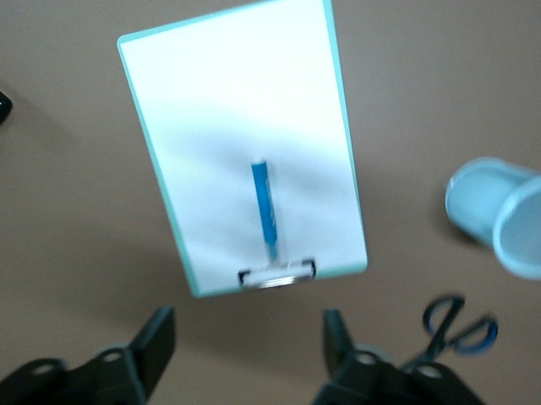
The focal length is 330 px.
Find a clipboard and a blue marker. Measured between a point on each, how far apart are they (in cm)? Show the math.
Clipboard: at (237, 86), depth ~ 34.5 cm
Blue marker: at (259, 172), depth ~ 35.7 cm
Difference in the image plane ~ 9.3 cm
Depth difference = 35.7 - 34.5 = 1.2 cm
Straight-line distance = sqrt(difference in the image plane**2 + depth difference**2) = sqrt(9.3**2 + 1.2**2) = 9.4 cm
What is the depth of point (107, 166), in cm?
37.5
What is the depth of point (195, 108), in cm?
35.3
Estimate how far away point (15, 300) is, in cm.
42.8
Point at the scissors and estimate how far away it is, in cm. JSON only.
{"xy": [487, 324], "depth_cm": 41.2}
